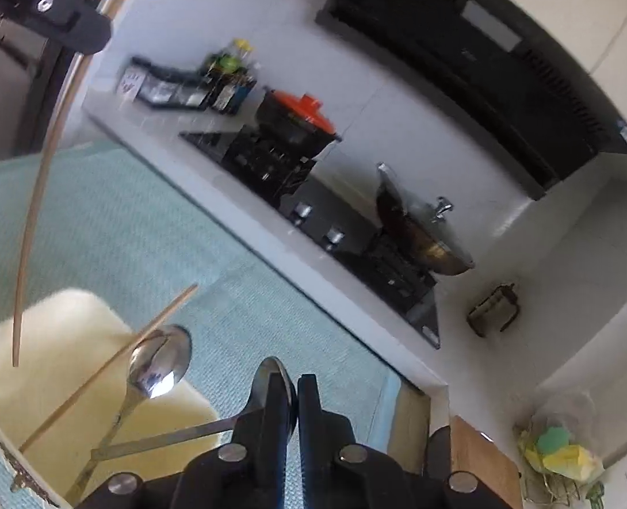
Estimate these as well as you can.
Question: Tell me the distance between the camera and the point at column 415, row 231.
Answer: ~29.3 inches

Question: Where along the depth axis is the point at column 554, row 82, counting from the camera?
Answer: ~25.4 inches

Question: depth of the point at column 558, row 79
Answer: ~24.3 inches

